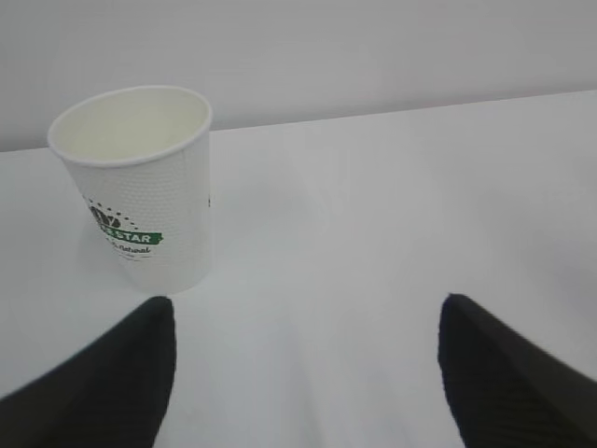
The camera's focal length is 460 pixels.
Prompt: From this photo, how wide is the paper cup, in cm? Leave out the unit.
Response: 7.3

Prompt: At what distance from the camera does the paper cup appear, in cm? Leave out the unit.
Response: 24.0

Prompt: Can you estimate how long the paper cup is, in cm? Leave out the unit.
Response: 11.6

